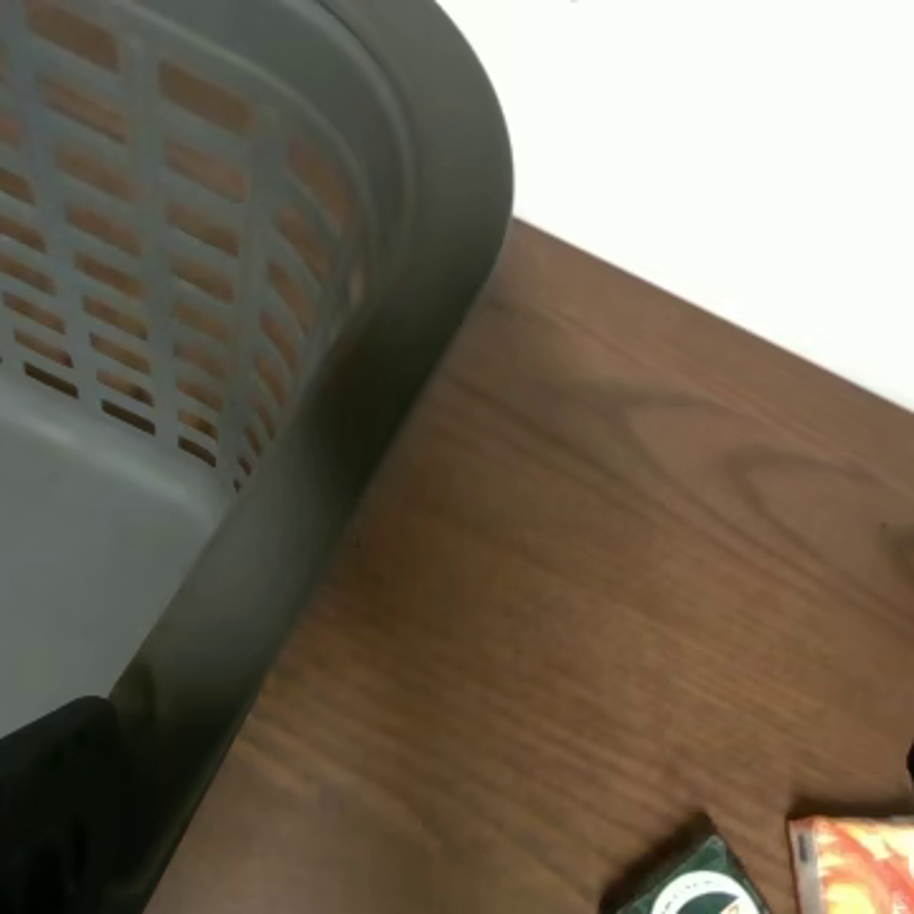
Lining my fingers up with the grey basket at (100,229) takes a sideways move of 129 millimeters to the left.
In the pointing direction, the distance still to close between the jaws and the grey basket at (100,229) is 193 millimeters.
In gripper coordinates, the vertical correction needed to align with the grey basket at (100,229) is 23 millimeters up.
